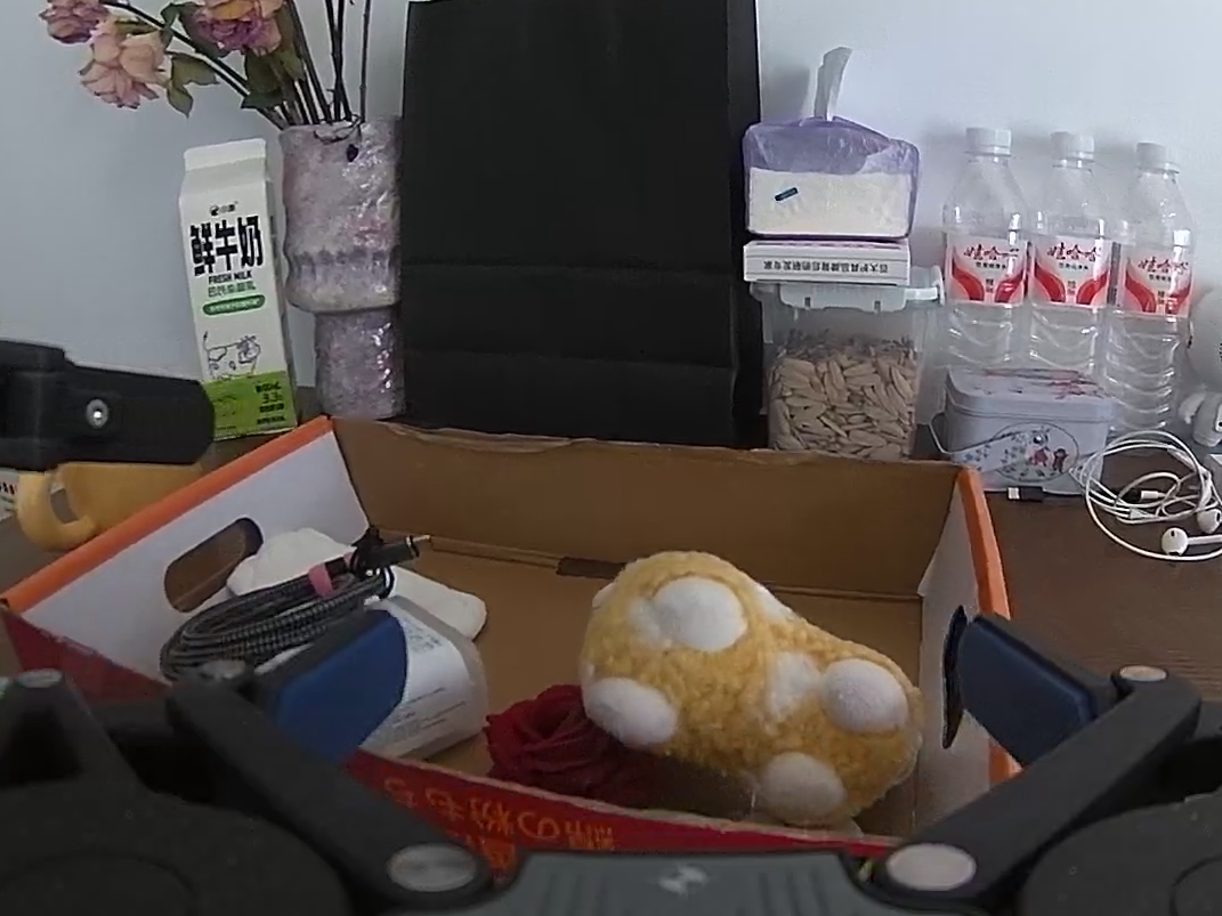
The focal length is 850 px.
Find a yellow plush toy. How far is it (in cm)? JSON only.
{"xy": [698, 669], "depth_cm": 21.8}
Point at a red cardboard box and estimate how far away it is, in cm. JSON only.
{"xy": [876, 550], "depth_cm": 37.7}
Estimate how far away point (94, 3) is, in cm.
53.7
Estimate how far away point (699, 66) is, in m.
0.499
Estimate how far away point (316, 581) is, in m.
0.310
